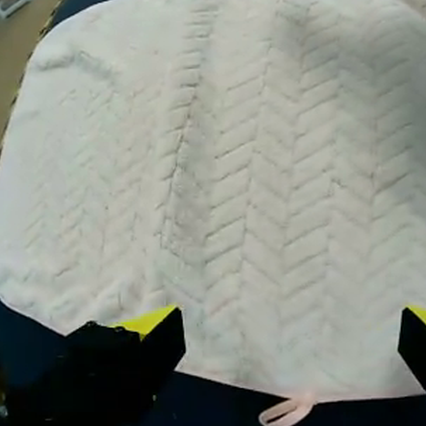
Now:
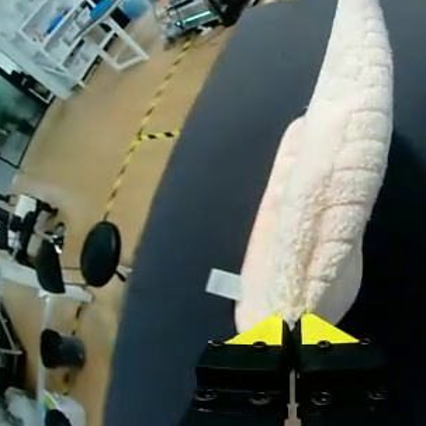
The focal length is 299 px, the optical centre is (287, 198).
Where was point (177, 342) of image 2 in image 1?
hidden
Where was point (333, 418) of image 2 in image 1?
on the gripper
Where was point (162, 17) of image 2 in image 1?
out of view
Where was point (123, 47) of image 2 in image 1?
out of view
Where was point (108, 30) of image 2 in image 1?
out of view
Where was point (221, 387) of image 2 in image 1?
on the gripper
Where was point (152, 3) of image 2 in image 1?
out of view
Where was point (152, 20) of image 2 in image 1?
out of view
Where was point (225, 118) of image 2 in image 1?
out of view
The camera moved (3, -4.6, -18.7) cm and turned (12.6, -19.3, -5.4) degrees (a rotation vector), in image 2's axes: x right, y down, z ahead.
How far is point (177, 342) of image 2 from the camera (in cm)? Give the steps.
Same point in image 1: hidden, so can't triangulate
Estimated depth ≈ 36.9 cm
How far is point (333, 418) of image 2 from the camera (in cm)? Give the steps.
Same point in image 1: it moves with the camera, so can't triangulate
Estimated depth ≈ 6.0 cm
